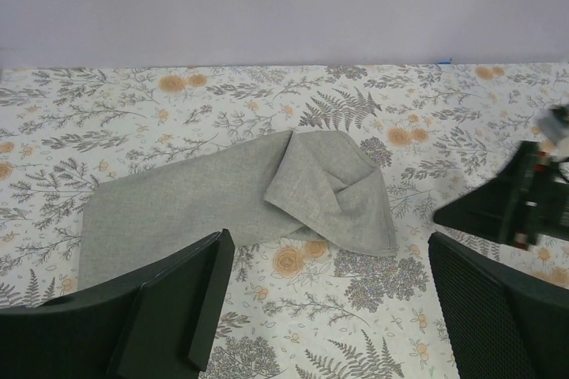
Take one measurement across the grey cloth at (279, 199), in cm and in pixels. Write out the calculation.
True span ≈ 39.3 cm
Opposite edges: (83, 221), (385, 188)
Apparent span = √((385 − 83)² + (221 − 188)²) = 304 px
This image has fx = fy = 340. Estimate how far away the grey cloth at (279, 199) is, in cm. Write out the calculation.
Distance from the camera = focal length × true span / apparent span = 340 × 39.3 / 304 = 44.0 cm
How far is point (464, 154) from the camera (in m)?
0.590
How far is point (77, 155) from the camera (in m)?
0.463
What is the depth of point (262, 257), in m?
0.438
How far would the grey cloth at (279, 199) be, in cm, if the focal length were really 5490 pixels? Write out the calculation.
Distance from the camera = focal length × true span / apparent span = 5490 × 39.3 / 304 = 709.7 cm
